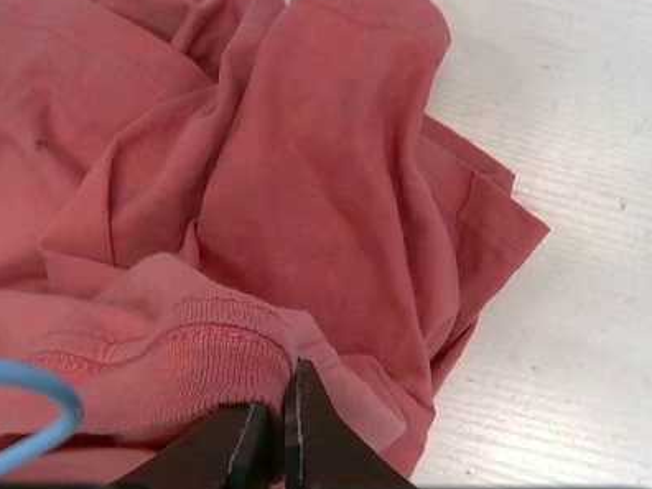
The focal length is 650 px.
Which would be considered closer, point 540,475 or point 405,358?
point 405,358

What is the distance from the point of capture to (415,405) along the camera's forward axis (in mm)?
234

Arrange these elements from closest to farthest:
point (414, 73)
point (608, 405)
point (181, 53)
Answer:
1. point (414, 73)
2. point (181, 53)
3. point (608, 405)

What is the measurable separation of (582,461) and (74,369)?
240mm

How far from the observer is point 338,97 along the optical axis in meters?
0.245

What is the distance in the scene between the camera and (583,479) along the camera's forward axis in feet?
0.963

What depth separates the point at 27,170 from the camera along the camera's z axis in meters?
0.267

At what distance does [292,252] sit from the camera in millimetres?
251

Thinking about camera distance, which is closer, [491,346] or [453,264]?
[453,264]

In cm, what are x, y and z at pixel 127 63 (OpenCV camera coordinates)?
(-8.2, -7.4, 27.0)

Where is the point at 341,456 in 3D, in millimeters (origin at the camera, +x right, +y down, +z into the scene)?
(2, 29, 86)

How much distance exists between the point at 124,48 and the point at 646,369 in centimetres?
26.6

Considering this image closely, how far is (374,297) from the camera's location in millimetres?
247

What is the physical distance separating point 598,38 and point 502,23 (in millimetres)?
41

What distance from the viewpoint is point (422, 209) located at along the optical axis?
0.245m

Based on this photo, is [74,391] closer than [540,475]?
Yes

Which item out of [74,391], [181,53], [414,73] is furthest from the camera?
[181,53]

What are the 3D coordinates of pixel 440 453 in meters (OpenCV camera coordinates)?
(0.055, 0.100, 0.302)

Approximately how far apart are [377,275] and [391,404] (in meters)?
0.049

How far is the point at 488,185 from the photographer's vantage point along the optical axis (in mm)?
277

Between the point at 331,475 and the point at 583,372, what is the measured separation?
24.4 centimetres

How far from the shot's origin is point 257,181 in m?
0.248

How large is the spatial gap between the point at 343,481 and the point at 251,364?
2.08 inches
